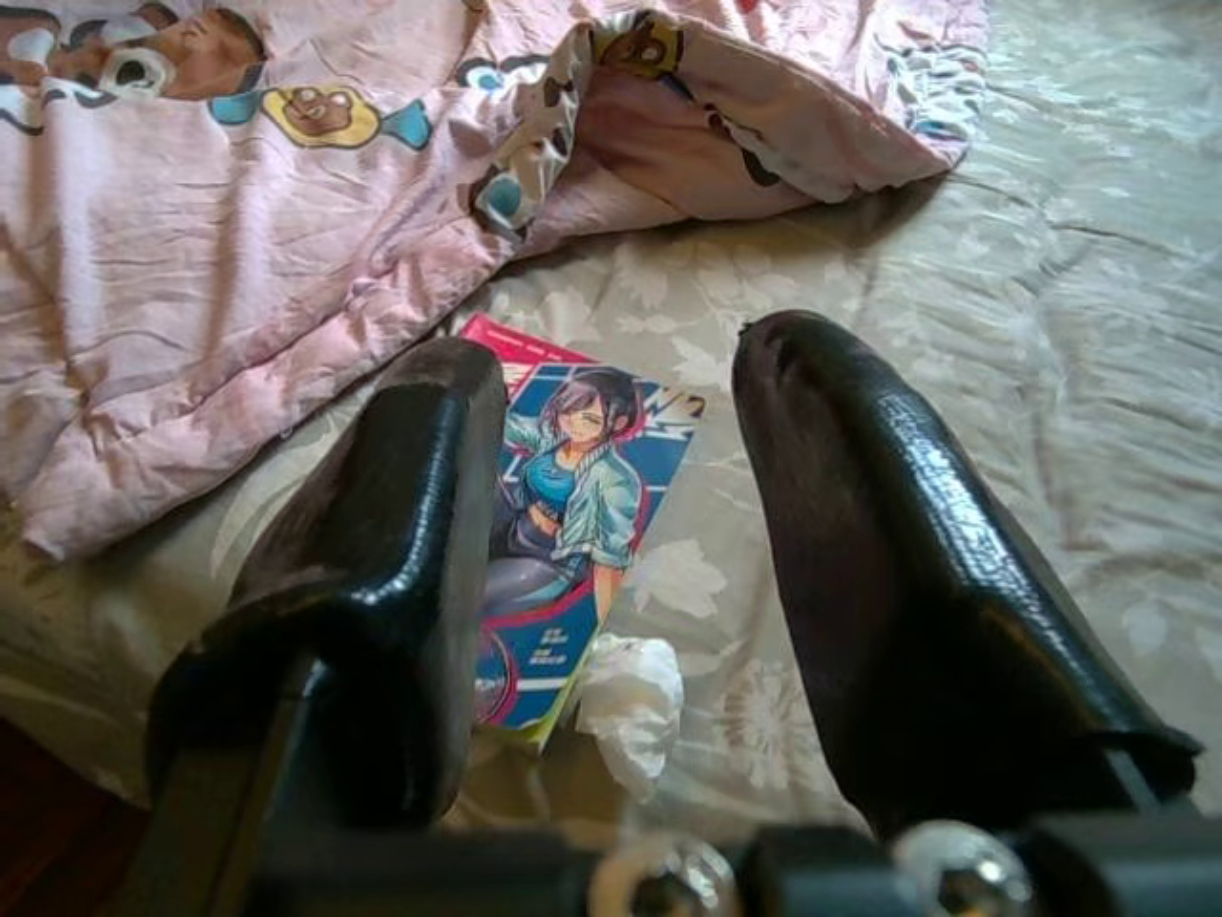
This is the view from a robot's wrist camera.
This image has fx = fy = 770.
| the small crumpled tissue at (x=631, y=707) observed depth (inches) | 12.8 |
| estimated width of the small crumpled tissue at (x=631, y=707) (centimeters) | 4.4 |
